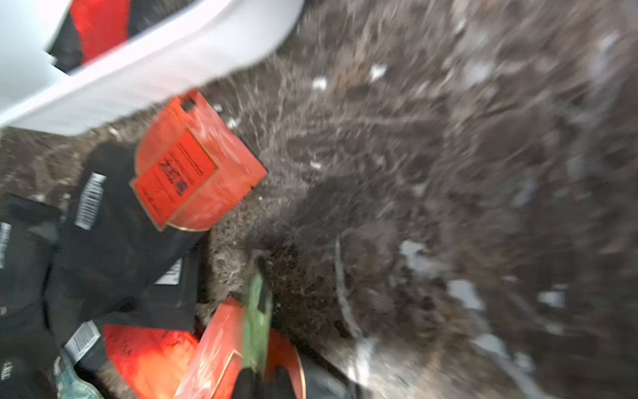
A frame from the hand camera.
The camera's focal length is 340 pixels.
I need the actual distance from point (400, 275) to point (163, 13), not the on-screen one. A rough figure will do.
Somewhere around 17 centimeters.
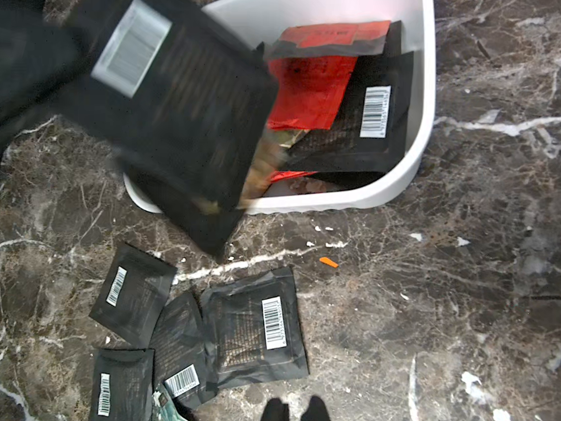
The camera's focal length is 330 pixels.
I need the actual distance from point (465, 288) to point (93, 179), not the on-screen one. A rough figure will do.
Somewhere around 41 centimeters.
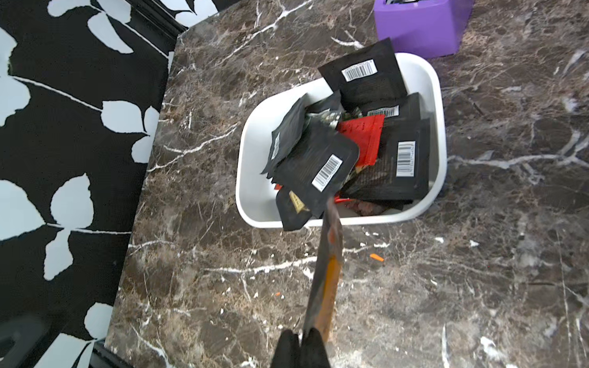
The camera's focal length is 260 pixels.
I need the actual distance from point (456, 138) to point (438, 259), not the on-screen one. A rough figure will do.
Somewhere around 12 centimeters.
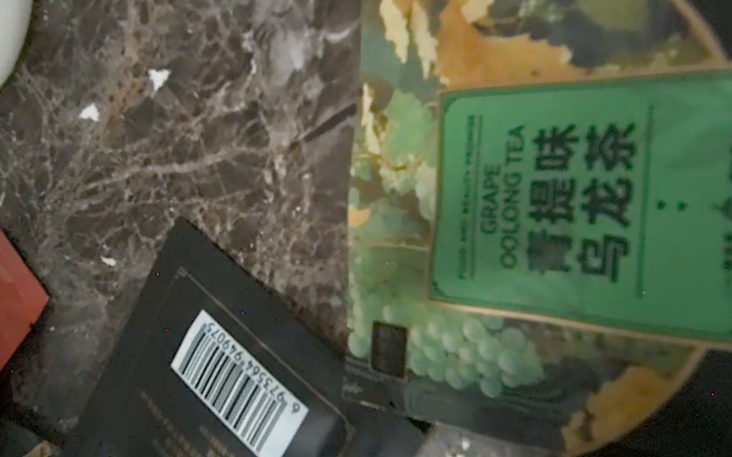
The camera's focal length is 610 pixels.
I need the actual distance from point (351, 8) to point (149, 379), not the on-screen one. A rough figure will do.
Somewhere around 10 centimeters.
